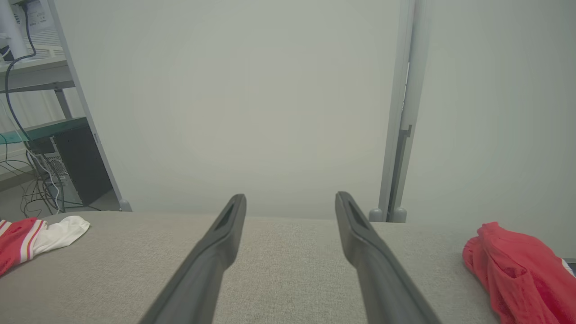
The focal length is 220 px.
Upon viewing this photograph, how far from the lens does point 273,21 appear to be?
54.4 cm

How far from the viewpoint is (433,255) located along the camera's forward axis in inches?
13.12

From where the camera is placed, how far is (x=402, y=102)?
57.8 centimetres

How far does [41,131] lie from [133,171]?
0.699m

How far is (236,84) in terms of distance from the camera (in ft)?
2.044

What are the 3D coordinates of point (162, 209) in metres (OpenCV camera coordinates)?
(-0.481, 0.114, 0.856)

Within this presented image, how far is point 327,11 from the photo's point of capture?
1.698ft

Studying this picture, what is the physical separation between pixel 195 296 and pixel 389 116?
645 mm

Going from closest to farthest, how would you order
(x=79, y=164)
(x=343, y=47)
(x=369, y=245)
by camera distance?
(x=369, y=245) < (x=343, y=47) < (x=79, y=164)

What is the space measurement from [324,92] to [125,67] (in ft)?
1.954

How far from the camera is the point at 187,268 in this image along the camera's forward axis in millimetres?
68

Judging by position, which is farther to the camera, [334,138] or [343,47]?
[334,138]

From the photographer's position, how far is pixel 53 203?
4.426 feet

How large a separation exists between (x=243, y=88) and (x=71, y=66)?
57.8 cm

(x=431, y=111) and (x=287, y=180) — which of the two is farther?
(x=287, y=180)

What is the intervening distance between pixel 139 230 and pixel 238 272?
0.840ft

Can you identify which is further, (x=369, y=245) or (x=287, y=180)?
(x=287, y=180)

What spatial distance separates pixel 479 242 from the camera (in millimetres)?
286

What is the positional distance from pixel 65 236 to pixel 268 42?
0.606m

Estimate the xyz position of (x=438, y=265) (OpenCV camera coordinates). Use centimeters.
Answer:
(21.9, 12.3, 31.3)

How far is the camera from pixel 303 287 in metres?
0.284

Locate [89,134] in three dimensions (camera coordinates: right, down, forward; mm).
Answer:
(-1281, -294, 1411)

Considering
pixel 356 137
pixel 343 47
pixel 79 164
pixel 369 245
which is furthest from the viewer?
pixel 79 164
